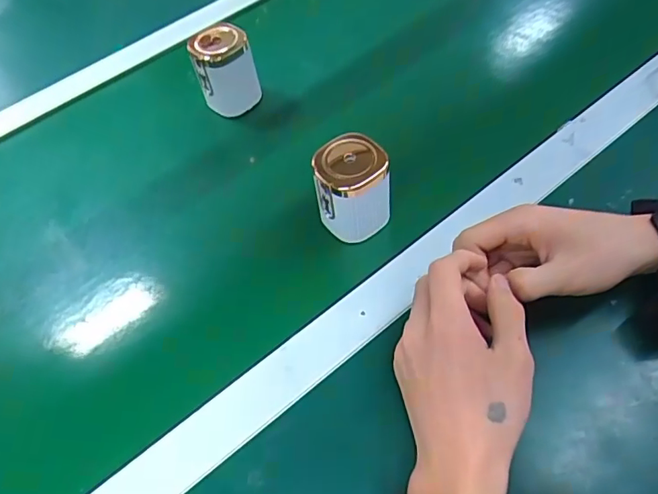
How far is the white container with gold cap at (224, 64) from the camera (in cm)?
55.0
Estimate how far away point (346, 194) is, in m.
0.406
